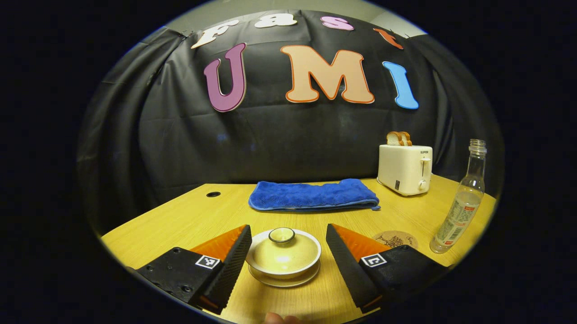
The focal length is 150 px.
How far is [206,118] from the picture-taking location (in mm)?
504

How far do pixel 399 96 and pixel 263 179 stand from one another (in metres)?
0.697

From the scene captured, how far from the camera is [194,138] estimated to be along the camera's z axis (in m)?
0.519

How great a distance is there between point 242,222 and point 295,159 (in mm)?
324

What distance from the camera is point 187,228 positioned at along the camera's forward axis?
22.8cm

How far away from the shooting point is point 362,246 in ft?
0.291

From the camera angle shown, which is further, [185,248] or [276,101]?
[276,101]

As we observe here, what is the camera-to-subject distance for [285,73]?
0.423 m

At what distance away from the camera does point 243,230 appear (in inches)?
5.08

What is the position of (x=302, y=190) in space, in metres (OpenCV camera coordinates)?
(0.037, 0.078, 0.380)

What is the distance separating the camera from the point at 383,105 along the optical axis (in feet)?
1.388

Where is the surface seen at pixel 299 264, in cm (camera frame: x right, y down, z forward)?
(1.0, 10.5, 10.4)

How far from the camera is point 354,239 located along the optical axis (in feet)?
0.338

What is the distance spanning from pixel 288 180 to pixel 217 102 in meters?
0.455

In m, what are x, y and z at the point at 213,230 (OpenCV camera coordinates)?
(-0.153, 0.152, 0.238)

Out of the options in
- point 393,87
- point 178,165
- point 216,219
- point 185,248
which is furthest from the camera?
point 178,165

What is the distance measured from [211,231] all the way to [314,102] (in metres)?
0.512

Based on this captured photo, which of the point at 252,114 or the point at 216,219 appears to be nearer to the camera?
the point at 216,219

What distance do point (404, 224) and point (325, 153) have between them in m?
0.375

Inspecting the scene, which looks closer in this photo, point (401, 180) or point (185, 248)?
point (185, 248)

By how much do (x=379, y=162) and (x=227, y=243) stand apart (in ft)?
1.779

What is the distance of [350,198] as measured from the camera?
298 mm

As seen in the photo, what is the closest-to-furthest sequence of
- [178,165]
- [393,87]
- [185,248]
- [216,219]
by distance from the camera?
[185,248], [216,219], [393,87], [178,165]
